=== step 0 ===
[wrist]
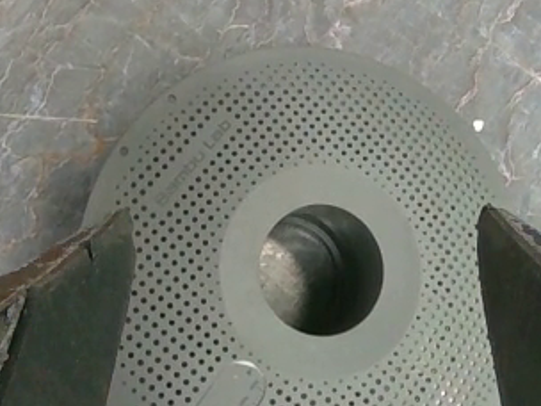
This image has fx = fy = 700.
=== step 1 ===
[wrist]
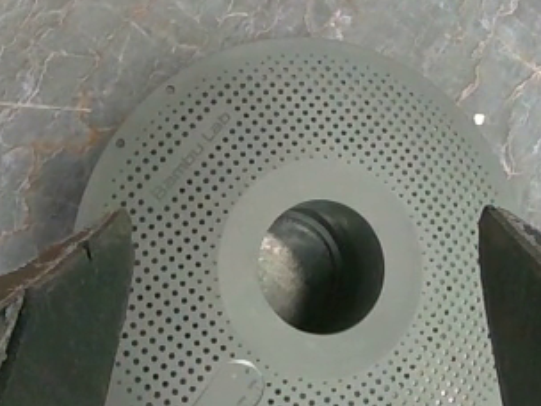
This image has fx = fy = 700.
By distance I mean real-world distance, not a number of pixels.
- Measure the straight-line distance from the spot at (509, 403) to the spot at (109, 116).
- around 258 mm
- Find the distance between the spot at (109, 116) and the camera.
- around 342 mm
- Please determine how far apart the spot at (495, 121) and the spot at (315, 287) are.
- around 147 mm
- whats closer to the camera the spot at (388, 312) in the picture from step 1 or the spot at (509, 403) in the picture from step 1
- the spot at (509, 403) in the picture from step 1
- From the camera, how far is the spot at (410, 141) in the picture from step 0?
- around 316 mm
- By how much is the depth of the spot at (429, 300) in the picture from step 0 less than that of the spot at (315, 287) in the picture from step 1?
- 49 mm
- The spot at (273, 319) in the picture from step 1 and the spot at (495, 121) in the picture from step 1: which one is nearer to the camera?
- the spot at (273, 319) in the picture from step 1
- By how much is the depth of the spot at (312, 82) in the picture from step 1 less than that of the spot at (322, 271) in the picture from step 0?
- 64 mm
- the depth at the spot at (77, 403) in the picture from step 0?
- around 119 mm
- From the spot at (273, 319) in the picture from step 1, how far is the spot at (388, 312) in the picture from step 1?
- around 49 mm
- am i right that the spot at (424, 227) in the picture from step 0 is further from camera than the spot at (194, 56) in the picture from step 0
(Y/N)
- N
